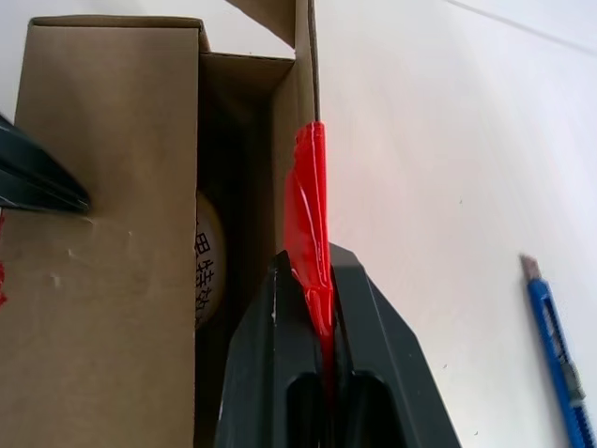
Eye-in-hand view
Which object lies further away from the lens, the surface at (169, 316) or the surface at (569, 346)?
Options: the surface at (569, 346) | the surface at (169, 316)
the surface at (569, 346)

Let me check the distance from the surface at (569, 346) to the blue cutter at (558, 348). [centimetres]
2.1 cm

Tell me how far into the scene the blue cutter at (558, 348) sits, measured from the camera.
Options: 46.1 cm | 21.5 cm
21.5 cm

